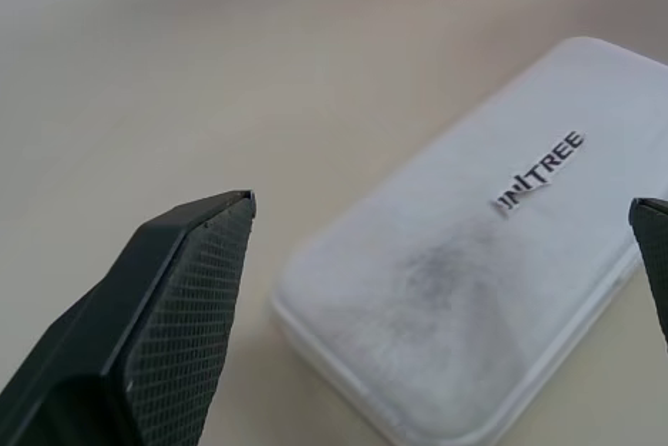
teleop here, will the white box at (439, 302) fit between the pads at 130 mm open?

yes

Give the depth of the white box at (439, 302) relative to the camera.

roughly 147 mm

